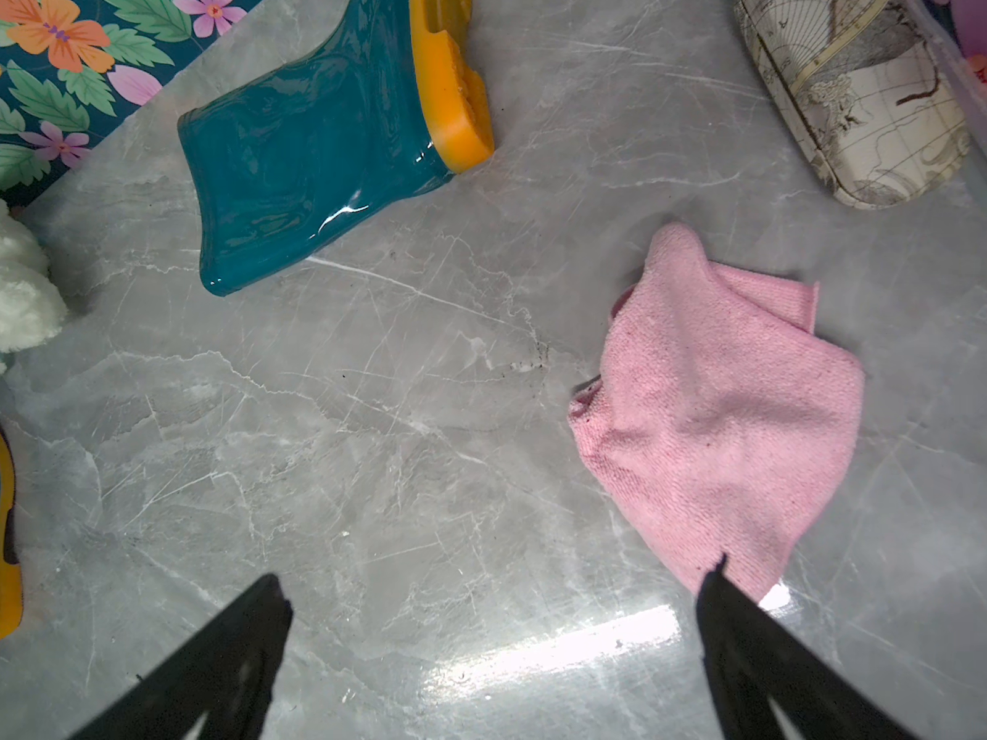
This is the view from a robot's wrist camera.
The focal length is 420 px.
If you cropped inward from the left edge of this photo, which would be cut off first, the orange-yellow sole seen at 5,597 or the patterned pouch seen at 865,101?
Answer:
the orange-yellow sole
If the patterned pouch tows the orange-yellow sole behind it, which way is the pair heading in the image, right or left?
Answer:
right
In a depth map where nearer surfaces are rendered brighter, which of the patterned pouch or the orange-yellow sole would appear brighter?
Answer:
the patterned pouch
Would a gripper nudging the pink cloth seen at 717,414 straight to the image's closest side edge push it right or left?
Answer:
right
